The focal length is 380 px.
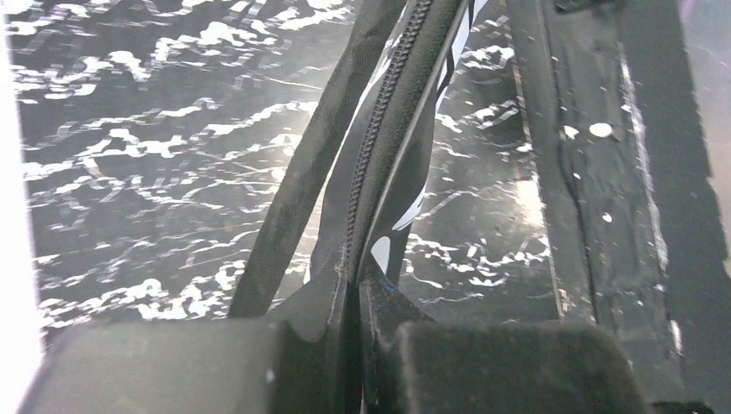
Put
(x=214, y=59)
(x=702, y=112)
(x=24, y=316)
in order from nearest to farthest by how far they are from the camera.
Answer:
(x=702, y=112) < (x=214, y=59) < (x=24, y=316)

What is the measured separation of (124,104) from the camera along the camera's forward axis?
0.516 m

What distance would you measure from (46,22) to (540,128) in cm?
70.1

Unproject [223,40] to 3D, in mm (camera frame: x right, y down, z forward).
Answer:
(-174, -221, 480)

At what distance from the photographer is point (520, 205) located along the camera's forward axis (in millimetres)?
397

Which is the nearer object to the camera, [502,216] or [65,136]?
[502,216]

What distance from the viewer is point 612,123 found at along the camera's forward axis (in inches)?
14.97

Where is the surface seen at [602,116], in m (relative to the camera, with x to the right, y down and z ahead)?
(0.253, -0.098, 0.382)

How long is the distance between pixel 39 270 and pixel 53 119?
0.225m

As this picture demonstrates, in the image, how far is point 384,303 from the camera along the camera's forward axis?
3.47 inches

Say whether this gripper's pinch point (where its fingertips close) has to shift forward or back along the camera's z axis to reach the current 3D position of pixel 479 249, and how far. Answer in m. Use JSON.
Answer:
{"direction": "forward", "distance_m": 0.257}

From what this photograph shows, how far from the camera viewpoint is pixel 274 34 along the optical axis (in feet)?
1.522

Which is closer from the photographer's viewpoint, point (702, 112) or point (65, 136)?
point (702, 112)

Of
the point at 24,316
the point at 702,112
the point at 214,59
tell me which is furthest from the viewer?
the point at 24,316

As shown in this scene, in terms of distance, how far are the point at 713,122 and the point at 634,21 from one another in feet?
0.407

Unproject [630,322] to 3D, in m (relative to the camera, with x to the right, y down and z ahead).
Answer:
(0.277, 0.113, 0.376)

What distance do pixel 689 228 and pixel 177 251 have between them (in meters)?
0.581

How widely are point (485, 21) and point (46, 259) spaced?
67.6 centimetres

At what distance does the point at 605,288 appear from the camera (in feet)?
1.254

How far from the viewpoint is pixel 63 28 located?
1.781 ft

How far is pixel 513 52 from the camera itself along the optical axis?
1.313 ft

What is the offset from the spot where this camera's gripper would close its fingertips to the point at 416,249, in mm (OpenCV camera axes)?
(68, 26, 272)

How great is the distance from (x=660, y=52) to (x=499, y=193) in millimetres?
207

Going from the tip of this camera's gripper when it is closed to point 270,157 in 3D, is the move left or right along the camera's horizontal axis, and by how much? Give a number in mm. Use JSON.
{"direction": "left", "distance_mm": 107}

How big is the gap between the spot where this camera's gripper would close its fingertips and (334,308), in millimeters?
65

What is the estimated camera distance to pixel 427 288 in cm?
41.9

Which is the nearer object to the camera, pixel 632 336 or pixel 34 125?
pixel 632 336
